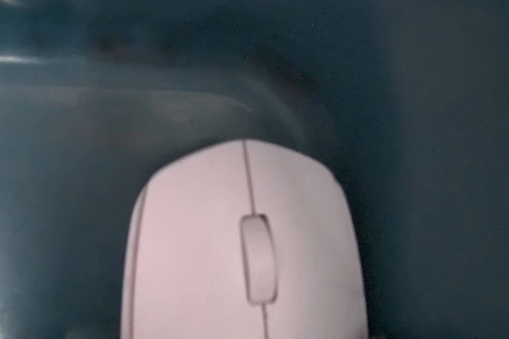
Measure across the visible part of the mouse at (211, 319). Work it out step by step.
True span ~ 5.5 cm
Edge pixels: (121, 319), (366, 319)
Span in the image = 366 - 121 = 245 px
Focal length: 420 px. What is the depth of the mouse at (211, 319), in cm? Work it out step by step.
Distance = focal length * true span / span in the image = 420 * 5.5 / 245 = 9.4 cm
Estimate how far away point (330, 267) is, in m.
0.094
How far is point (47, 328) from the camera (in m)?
0.107
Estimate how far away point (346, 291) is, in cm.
9.4
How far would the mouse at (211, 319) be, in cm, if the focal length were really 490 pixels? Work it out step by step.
Distance = focal length * true span / span in the image = 490 * 5.5 / 245 = 11.0 cm
